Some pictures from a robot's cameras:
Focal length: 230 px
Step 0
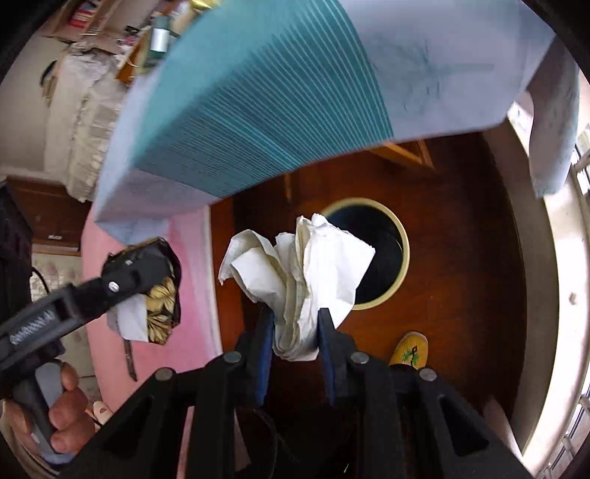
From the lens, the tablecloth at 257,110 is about 14.0 centimetres away.
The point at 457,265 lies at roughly 54.8 centimetres from the camera.
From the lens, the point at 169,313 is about 12.0 centimetres away.
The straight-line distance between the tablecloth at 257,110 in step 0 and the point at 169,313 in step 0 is 14.6 centimetres.
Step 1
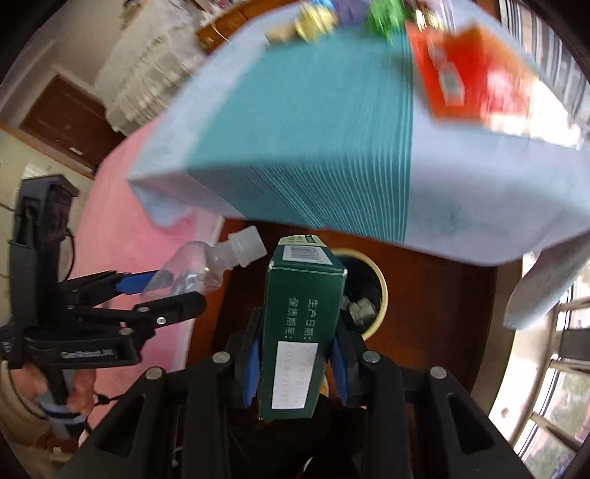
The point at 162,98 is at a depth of 123.5 centimetres.
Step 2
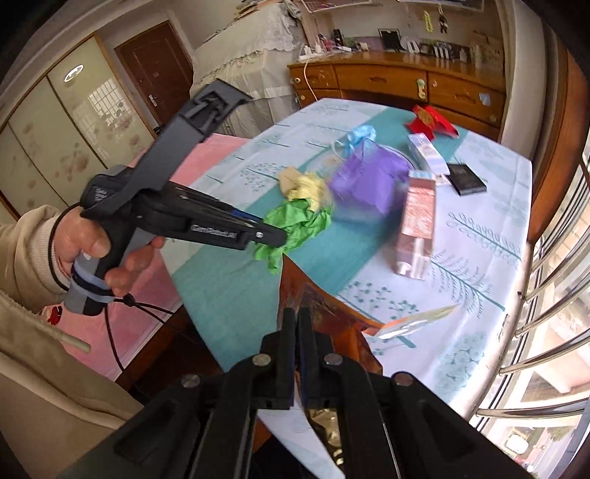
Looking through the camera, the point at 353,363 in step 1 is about 7.1 centimetres away.
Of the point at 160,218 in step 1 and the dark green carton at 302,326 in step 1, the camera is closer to the dark green carton at 302,326 in step 1.
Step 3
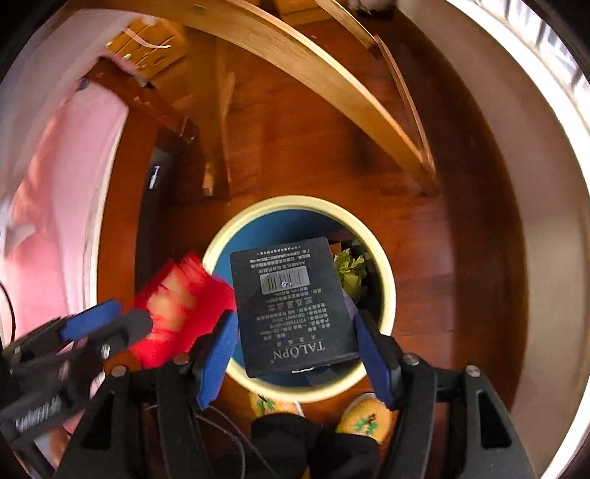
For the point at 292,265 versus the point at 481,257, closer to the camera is the point at 292,265.
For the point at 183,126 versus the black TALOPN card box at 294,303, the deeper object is the point at 183,126.
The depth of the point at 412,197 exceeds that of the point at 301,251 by 32.5 centimetres.
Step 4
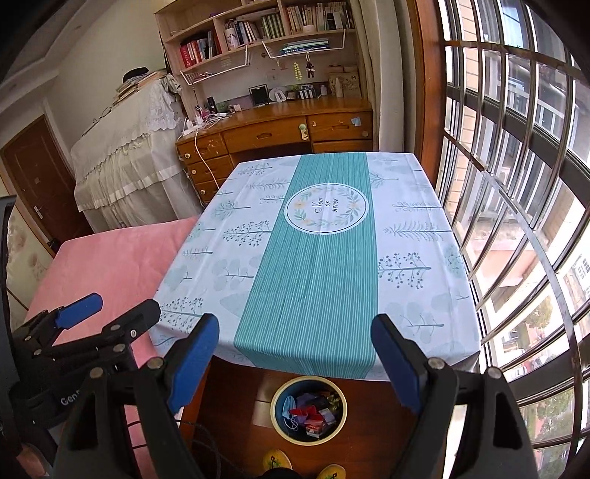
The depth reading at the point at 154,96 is 107.3 centimetres.
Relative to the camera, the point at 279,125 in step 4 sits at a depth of 109.9 centimetres.
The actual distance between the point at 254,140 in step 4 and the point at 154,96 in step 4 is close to 81.3 centimetres.
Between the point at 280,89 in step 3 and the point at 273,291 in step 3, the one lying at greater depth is the point at 280,89 in step 3.
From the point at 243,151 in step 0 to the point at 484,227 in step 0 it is 69.6 centimetres.
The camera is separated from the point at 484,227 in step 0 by 51.0 centimetres.
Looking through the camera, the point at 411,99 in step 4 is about 74.8 centimetres away.
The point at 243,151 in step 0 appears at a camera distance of 18.6 centimetres.
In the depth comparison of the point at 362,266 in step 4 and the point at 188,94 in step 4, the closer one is the point at 362,266 in step 4.
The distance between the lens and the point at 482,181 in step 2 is 27.1 centimetres.
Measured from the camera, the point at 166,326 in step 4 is 37.9 centimetres away.
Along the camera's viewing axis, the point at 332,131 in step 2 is 47.9 centimetres out.
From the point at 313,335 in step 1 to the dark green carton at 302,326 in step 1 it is 0.7 centimetres.
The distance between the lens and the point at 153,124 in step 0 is 16.7 centimetres.
